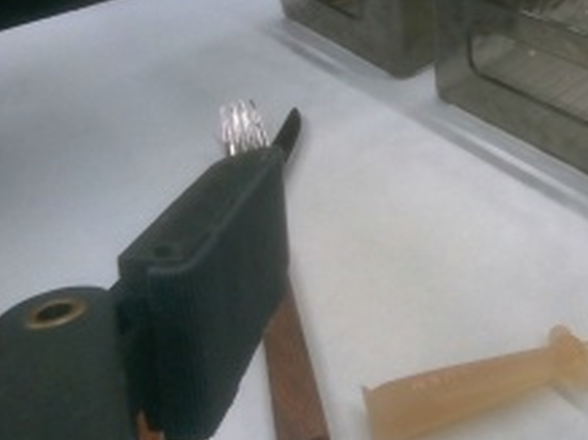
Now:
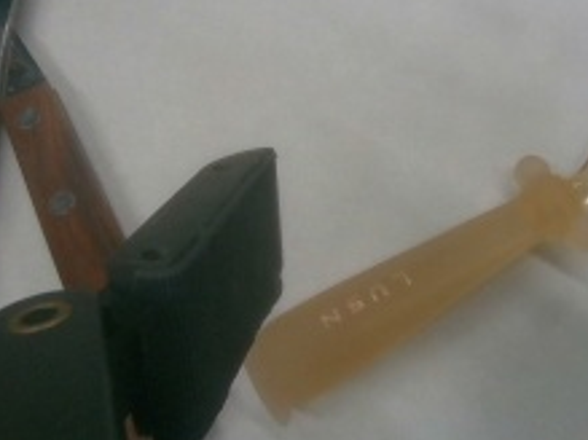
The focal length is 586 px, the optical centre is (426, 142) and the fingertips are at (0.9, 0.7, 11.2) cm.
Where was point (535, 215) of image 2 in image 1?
[556, 357]
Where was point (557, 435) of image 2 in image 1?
out of view
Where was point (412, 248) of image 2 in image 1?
[477, 360]
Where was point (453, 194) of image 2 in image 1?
[509, 341]
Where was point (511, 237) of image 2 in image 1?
[540, 368]
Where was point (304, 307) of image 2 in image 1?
[403, 379]
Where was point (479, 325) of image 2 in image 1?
[510, 427]
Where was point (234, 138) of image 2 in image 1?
[379, 289]
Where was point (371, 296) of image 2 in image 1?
[445, 378]
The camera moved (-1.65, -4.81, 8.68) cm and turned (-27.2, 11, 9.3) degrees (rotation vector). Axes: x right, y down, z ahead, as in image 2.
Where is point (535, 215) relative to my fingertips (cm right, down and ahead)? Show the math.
Match in image 1: (556, 357)
Lens distortion: small
Without the rotation = (556, 357) rotated by (27.2, -11, -9.3) degrees = (445, 55)
Parallax in y = 55 − 215 = -160 px
Pixels from centre = 55 − 142 = -87 px
Depth = (focal length × move down − pixels from centre × move ahead) / parallax = (586 × (-4.81) − (-87) × 8.68) / (-160) = (-2818.66 − (-755.16)) / (-160) = -2063.5 / (-160) = 12.9 cm
Right of the camera = (x − centre x) × depth / focal length = (535 − 426) × 12.9 / 586 = 2.4 cm
Down from the camera = (y − centre y) × depth / focal length = (215 − 142) × 12.9 / 586 = 1.6 cm
Offset = (right, down, depth) − fingertips = (2.4, 1.6, 12.9) − (0.9, 0.7, 11.2) = (1.5, 0.9, 1.7) cm
Between the fingers? maybe
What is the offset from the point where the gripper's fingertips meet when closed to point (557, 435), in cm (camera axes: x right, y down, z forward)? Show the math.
Match in image 1: out of view, so can't triangulate
Depth ≈ 12.0 cm
Right of the camera = (x − centre x) × depth / focal length = (557 − 426) × 12.0 / 586 = 2.7 cm
Down from the camera = (y − centre y) × depth / focal length = (435 − 142) × 12.0 / 586 = 6.0 cm
Offset = (right, down, depth) − fingertips = (2.7, 6.0, 12.0) − (0.9, 0.7, 11.2) = (1.8, 5.3, 0.8) cm
Between the fingers? no
